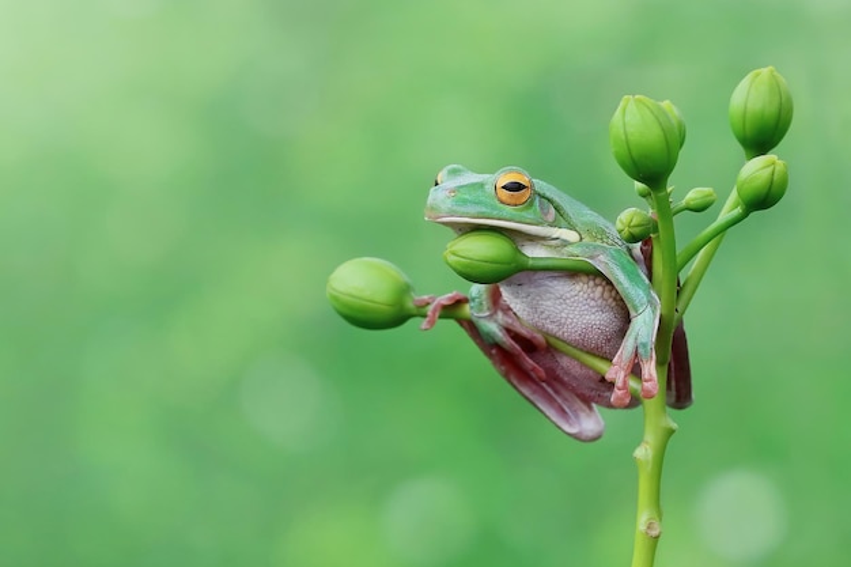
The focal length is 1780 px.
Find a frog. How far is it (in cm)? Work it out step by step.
Pixel: (558, 301)
Edge pixels: (457, 165), (636, 404)
Size in the image = sqrt((636 - 457)^2 + (404 - 165)^2) = 299 px
True size ≈ 5.8 cm
Distance = focal length * true size / size in the image = 1780 * 5.8 / 299 = 34.5 cm
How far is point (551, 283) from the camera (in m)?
0.35
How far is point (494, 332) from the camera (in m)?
0.36
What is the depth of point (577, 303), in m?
0.35
